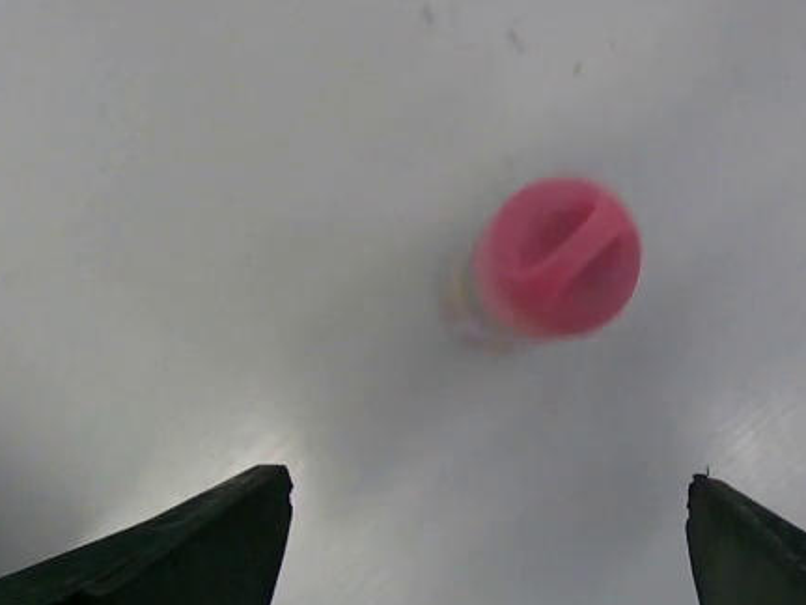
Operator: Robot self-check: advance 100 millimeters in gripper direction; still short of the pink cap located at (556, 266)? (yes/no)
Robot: No.
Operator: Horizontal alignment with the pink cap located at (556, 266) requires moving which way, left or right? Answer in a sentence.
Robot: Relative to my fingers, the pink cap located at (556, 266) is on my right.
